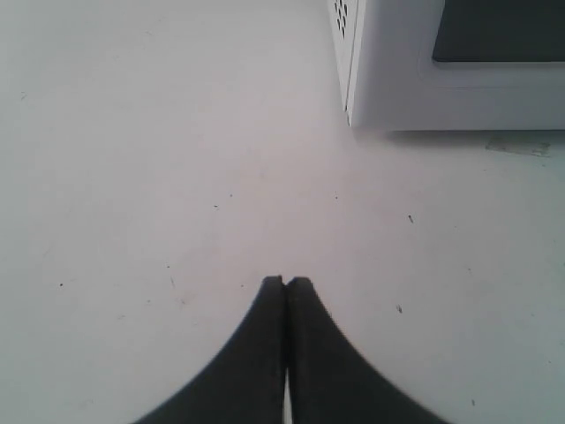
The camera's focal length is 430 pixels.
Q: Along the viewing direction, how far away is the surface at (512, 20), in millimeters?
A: 296 millimeters
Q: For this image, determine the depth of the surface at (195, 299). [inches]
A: 10.1 inches
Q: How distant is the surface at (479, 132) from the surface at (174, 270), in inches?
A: 11.1 inches
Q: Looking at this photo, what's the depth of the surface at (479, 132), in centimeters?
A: 38.2 centimeters
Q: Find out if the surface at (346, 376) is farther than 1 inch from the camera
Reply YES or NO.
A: YES
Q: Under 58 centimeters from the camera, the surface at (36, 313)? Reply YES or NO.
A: YES
